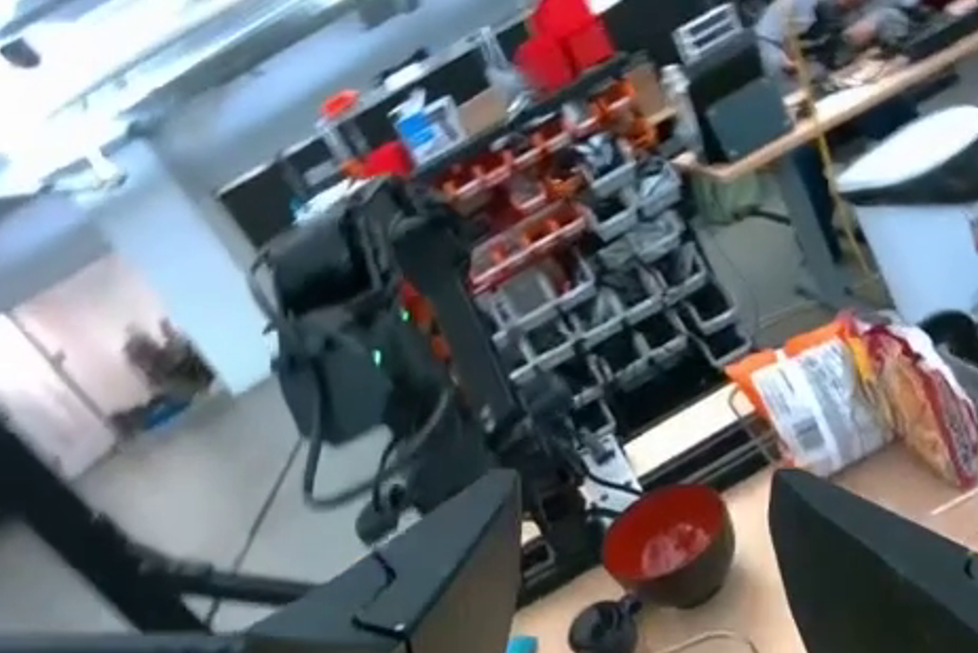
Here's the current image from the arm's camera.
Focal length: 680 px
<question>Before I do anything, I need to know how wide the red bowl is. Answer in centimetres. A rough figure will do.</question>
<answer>approx. 11 cm</answer>
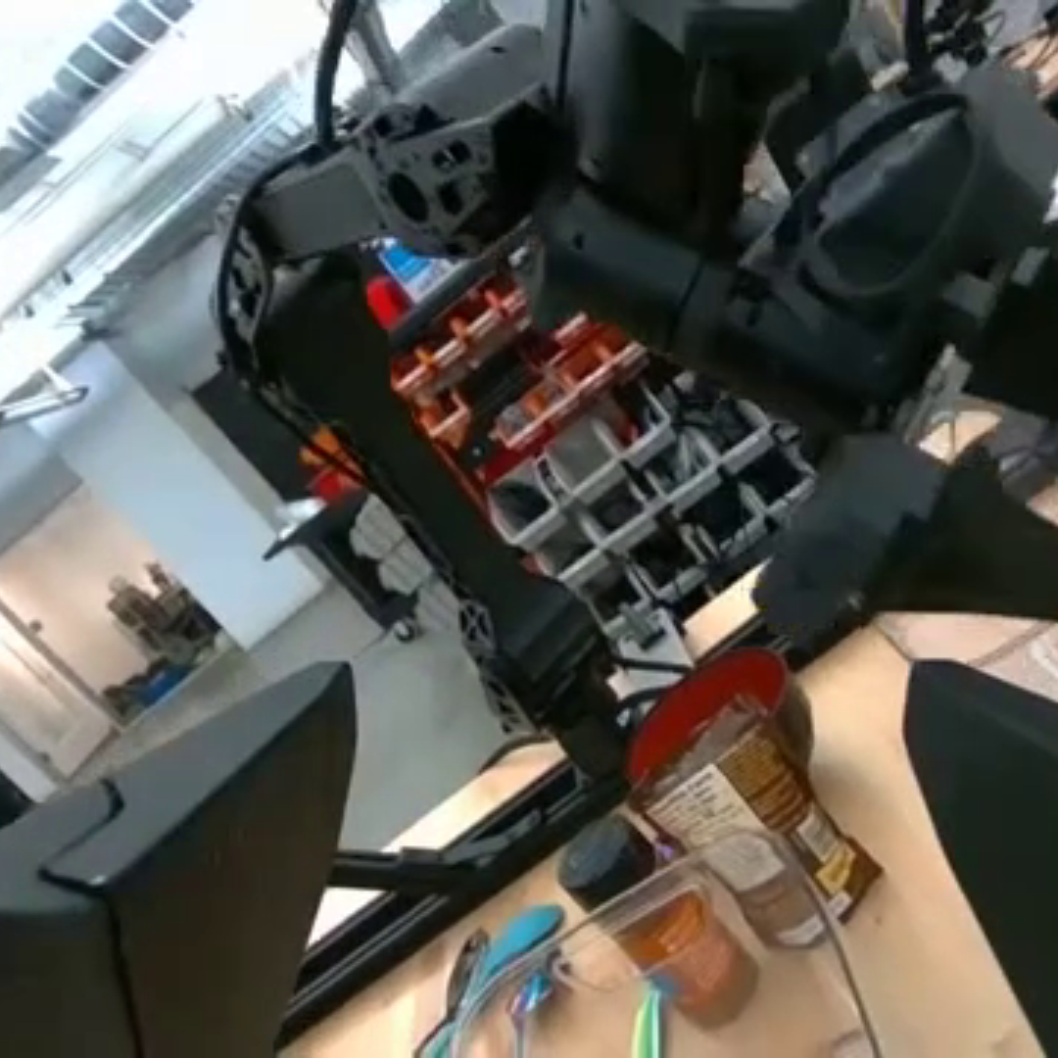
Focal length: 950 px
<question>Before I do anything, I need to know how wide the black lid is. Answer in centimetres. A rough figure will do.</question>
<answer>approx. 4 cm</answer>
